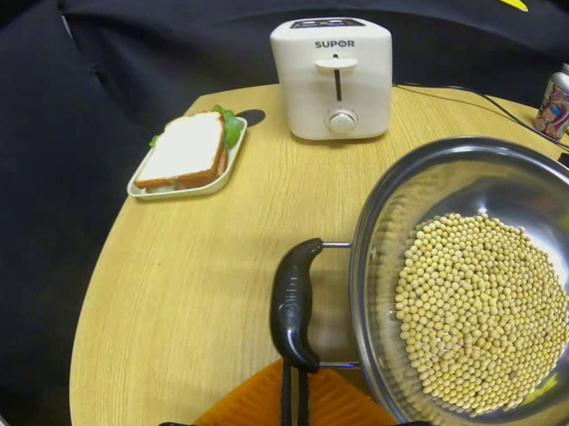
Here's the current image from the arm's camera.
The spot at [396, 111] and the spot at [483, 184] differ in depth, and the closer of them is the spot at [483, 184].
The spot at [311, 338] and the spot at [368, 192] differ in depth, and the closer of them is the spot at [311, 338].
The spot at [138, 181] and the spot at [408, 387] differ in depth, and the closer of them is the spot at [408, 387].
